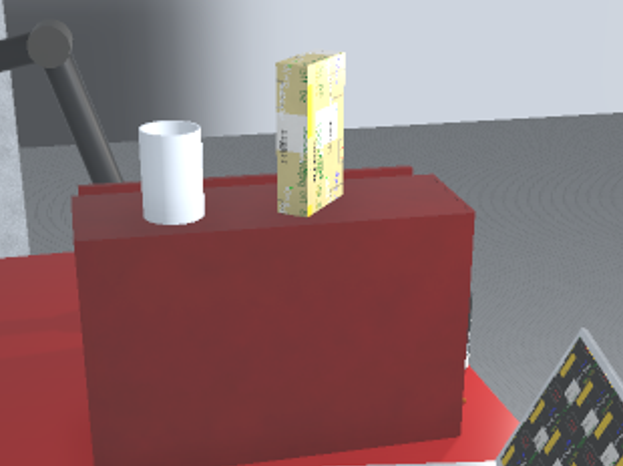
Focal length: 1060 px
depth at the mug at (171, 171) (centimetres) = 118
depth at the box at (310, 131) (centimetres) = 119
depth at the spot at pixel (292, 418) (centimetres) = 128
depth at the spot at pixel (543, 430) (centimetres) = 119
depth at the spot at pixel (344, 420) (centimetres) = 130
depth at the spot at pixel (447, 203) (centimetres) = 127
